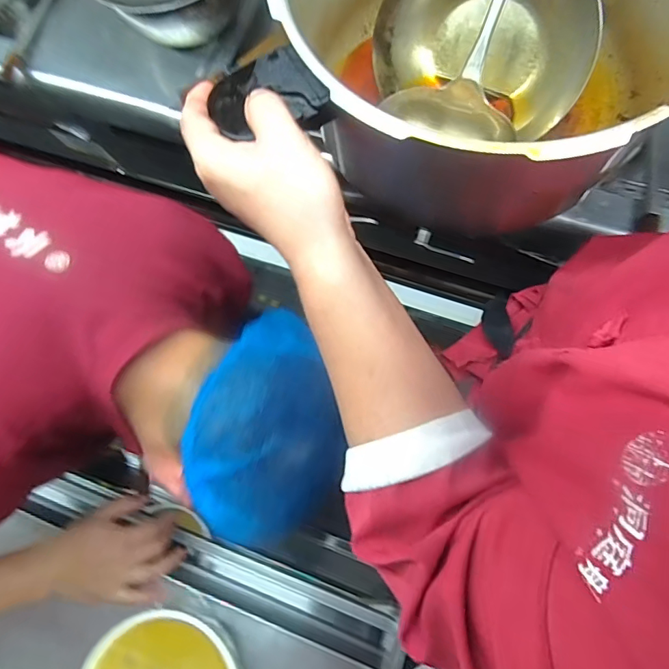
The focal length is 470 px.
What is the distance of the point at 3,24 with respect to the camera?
93.6 cm

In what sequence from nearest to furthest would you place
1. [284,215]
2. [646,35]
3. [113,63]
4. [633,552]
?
[633,552] → [284,215] → [646,35] → [113,63]

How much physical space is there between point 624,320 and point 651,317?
0.91 inches

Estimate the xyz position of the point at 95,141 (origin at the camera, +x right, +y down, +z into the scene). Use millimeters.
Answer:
(-600, -495, 1120)

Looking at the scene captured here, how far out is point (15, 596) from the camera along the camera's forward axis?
585 millimetres

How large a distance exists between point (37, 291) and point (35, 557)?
1.121ft

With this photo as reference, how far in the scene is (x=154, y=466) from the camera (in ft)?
1.67

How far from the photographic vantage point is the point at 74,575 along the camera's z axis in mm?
617

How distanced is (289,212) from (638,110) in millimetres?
393

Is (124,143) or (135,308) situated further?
(124,143)

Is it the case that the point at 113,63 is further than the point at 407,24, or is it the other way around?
the point at 113,63

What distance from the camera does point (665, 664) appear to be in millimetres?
178

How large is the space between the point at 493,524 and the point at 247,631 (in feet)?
1.54

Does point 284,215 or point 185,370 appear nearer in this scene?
point 284,215

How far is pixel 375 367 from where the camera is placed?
0.953 ft

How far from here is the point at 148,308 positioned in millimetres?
484

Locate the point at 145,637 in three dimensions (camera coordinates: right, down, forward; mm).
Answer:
(-221, 341, 622)

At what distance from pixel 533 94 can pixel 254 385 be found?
40.4 centimetres

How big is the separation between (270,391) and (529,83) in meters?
0.40

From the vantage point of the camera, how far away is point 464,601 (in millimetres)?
274

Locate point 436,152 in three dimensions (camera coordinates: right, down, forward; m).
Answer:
(0.106, -0.194, 0.465)

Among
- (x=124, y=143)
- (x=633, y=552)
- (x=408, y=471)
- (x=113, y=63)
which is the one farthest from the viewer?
(x=124, y=143)

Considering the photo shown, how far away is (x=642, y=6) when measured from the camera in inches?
15.74
